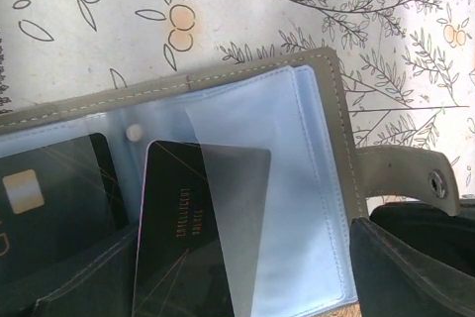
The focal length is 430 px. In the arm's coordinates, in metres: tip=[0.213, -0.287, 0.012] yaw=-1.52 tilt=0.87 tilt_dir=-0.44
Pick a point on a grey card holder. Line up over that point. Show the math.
Grey card holder: pixel (142, 113)
Spot straight below the gripper: (251, 225)
Gap right in the image: about -0.033 m
Gap up in the image: about 0.039 m
Image right, in the arm's axes = (cos(yaw), sin(yaw)) = (cos(-1.52), sin(-1.52)) = (0.051, -0.999)
Image up, in the arm's axes = (-sin(yaw), cos(yaw)) = (0.999, 0.051)
Move = gap right * image right + gap up * image up = -0.033 * (0.051, -0.999) + 0.039 * (0.999, 0.051) = (0.037, 0.035) m
Goal = tip + move = (0.213, -0.287) + (0.037, 0.035) = (0.250, -0.252) m
Distance to move = sqrt(0.037^2 + 0.035^2) = 0.051 m
Lined up to begin with (within 0.02 m)? 0.051 >= 0.02, so no
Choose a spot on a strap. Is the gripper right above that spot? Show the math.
Strap: pixel (404, 170)
Spot straight below the gripper: (251, 225)
Gap right in the image: about 0.053 m
Gap up in the image: about 0.018 m
Image right, in the arm's axes = (cos(yaw), sin(yaw)) = (cos(-1.52), sin(-1.52)) = (0.051, -0.999)
Image up, in the arm's axes = (-sin(yaw), cos(yaw)) = (0.999, 0.051)
Move = gap right * image right + gap up * image up = 0.053 * (0.051, -0.999) + 0.018 * (0.999, 0.051) = (0.021, -0.052) m
Goal = tip + move = (0.213, -0.287) + (0.021, -0.052) = (0.234, -0.339) m
Distance to move = sqrt(0.021^2 + (-0.052)^2) = 0.056 m
Lined up (within 0.02 m)? 0.056 >= 0.02, so no
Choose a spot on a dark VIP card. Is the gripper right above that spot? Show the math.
Dark VIP card: pixel (8, 213)
Spot straight below the gripper: (251, 225)
Gap right in the image: about -0.073 m
Gap up in the image: about 0.012 m
Image right, in the arm's axes = (cos(yaw), sin(yaw)) = (cos(-1.52), sin(-1.52)) = (0.051, -0.999)
Image up, in the arm's axes = (-sin(yaw), cos(yaw)) = (0.999, 0.051)
Move = gap right * image right + gap up * image up = -0.073 * (0.051, -0.999) + 0.012 * (0.999, 0.051) = (0.008, 0.074) m
Goal = tip + move = (0.213, -0.287) + (0.008, 0.074) = (0.221, -0.213) m
Distance to move = sqrt(0.008^2 + 0.074^2) = 0.074 m
Lined up (within 0.02 m)? 0.074 >= 0.02, so no
